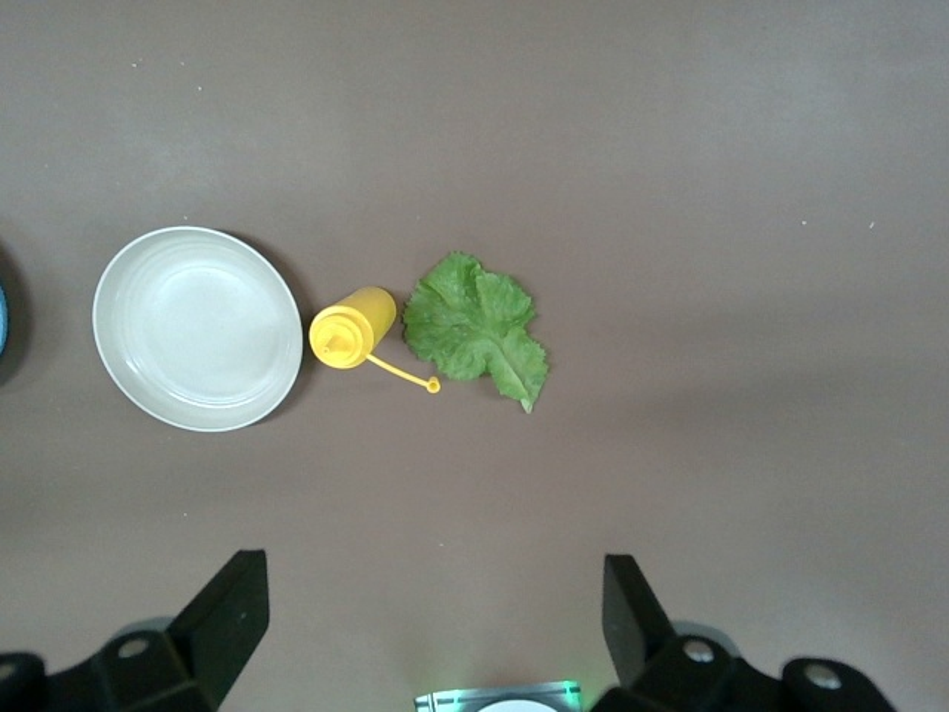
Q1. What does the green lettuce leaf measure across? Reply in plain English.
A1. I'd estimate 14.4 cm.

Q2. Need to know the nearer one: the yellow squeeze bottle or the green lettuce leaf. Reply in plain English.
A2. The yellow squeeze bottle, it seems.

